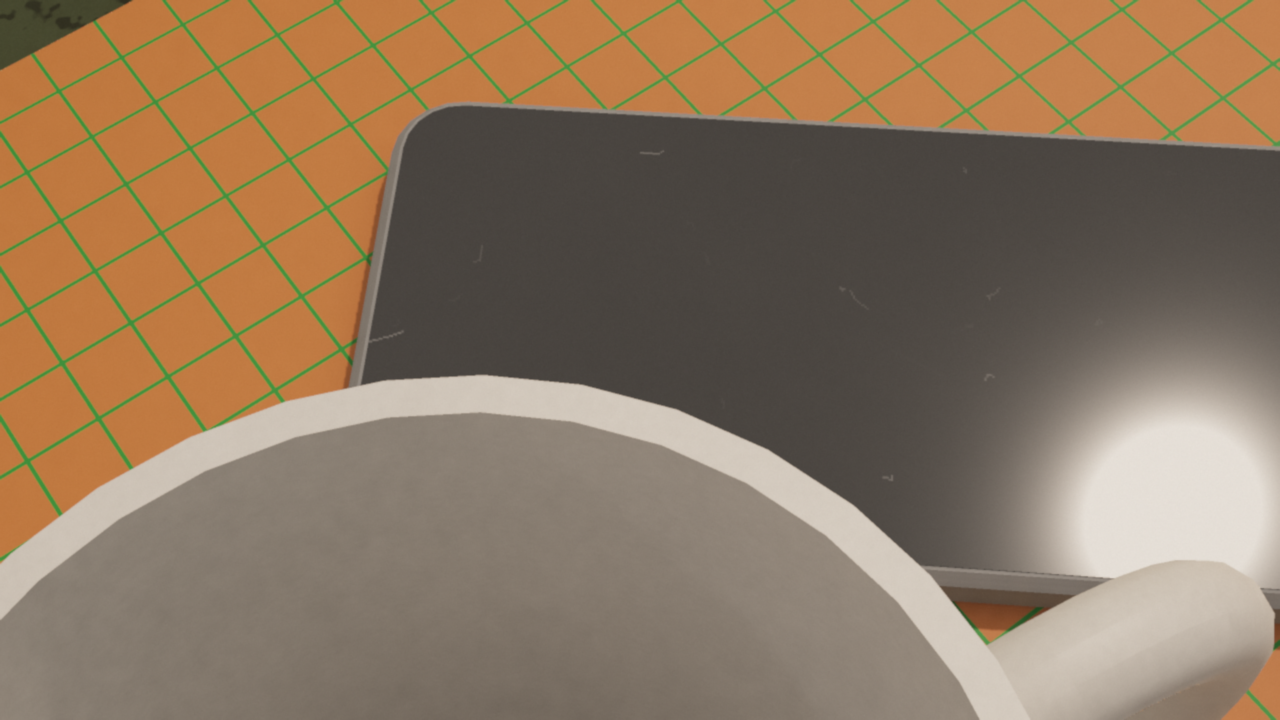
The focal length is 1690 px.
depth of the point at (0, 544)
9.0 inches.
Is the point at (754, 26) more remote from the camera than the point at (1242, 631)?
Yes.
How far does the point at (1041, 639) sit from the point at (0, 544)?
6.1 inches.
dist the point at (709, 358) to the point at (508, 397)?
4.4 inches.
Determine the distance from the point at (754, 26) to the point at (1242, 631).
6.2 inches.
Am I right that the point at (508, 397) is closer to the camera than the point at (966, 343), or not?
Yes.
How big is the depth gap between the point at (709, 358) and the point at (1041, 639)?
4.1 inches.
